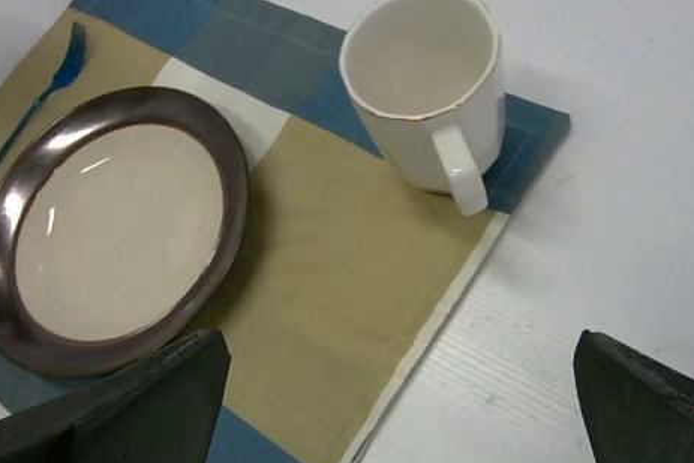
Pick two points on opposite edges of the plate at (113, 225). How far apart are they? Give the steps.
Physical span ≈ 22.0 cm
Opposite edges: (22, 364), (199, 99)
Apparent span = √((199 - 22)² + (364 - 99)²) = 319 px
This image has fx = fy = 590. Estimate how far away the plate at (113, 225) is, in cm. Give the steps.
Distance from the camera = focal length × physical span / apparent span = 590 × 22.0 / 319 = 40.7 cm
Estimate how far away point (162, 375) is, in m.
0.11
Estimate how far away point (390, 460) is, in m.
0.34
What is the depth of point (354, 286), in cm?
38.2
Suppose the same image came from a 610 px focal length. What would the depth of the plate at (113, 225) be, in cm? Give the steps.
Distance from the camera = focal length × physical span / apparent span = 610 × 22.0 / 319 = 42.1 cm
